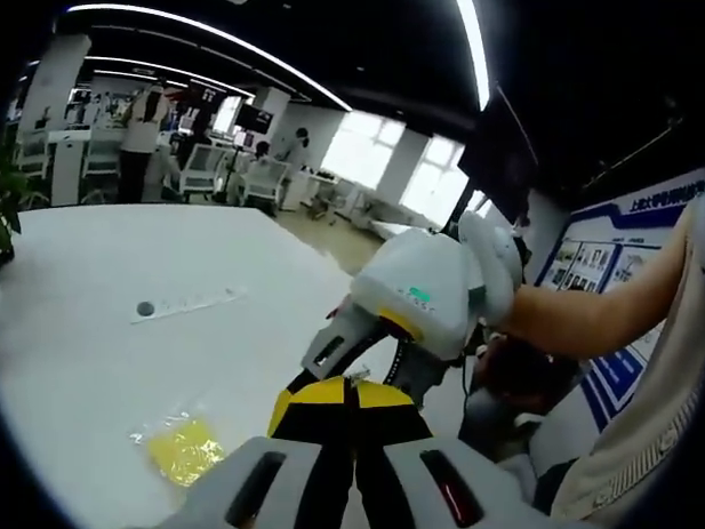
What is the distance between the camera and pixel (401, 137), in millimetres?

About 4760 millimetres

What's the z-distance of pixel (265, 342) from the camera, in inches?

About 17.5 inches

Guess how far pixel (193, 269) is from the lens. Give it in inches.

About 20.6 inches

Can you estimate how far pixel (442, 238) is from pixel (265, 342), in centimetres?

About 42.6 centimetres

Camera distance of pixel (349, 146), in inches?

About 208.1 inches

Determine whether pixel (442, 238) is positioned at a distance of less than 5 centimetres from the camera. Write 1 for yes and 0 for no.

0

